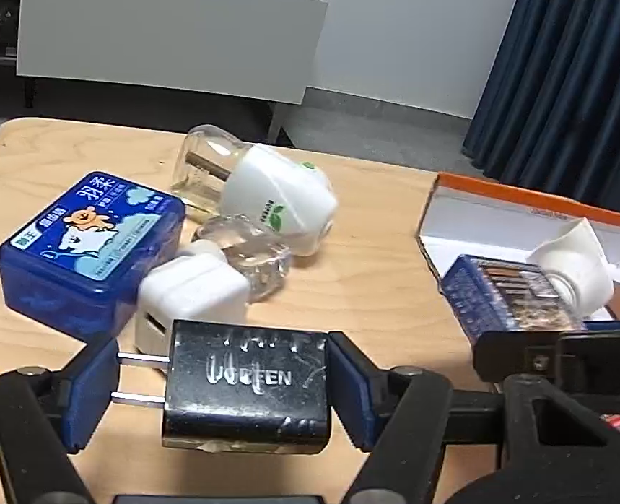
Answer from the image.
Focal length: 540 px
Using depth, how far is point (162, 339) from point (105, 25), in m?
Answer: 0.886 m
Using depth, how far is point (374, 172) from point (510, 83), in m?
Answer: 1.270 m
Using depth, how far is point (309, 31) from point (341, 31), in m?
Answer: 0.551 m
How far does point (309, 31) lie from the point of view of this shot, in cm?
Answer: 102.5 cm
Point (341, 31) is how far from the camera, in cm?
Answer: 152.2 cm
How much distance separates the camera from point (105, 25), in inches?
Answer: 35.1 in
